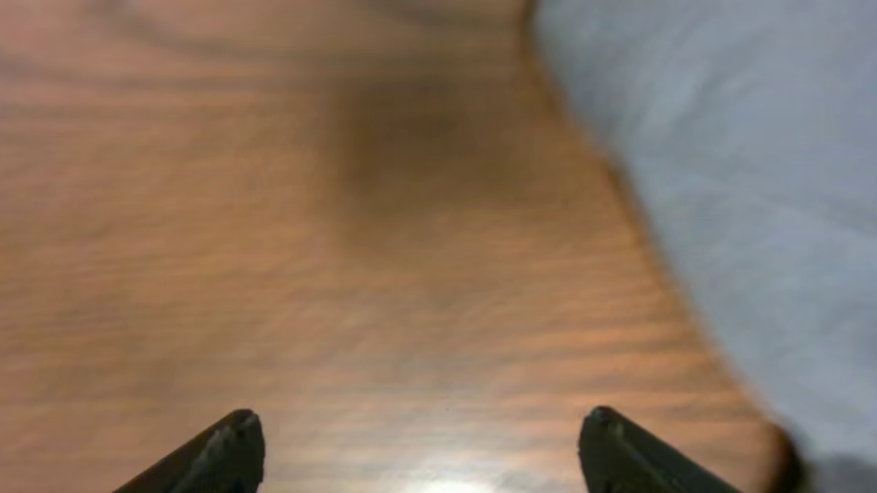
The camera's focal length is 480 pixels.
Prompt: If I wanted my jaws lined up with the grey cloth near (x=729, y=90), how far would I slide sideways? [millimetres] Answer in JSON. Use signs: + is left.
Response: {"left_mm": -142}

Prompt: How far is the grey cloth near (x=729, y=90) in front of your fingers, counting only the direction they point? [millimetres] Answer in JSON.
Response: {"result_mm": 163}

Prompt: Should the gripper go up or down in the onboard camera view so it's aimed squarely at the grey cloth near (x=729, y=90)? Answer in JSON.
Response: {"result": "up"}

